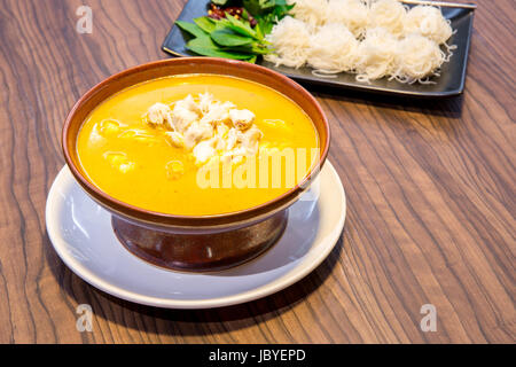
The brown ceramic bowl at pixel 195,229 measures 16.4 centimeters across.
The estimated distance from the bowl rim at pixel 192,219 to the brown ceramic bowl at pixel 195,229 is 1.1 centimeters.
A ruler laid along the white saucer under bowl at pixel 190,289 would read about 19.6 centimeters.
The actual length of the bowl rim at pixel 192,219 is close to 17.2 centimeters.
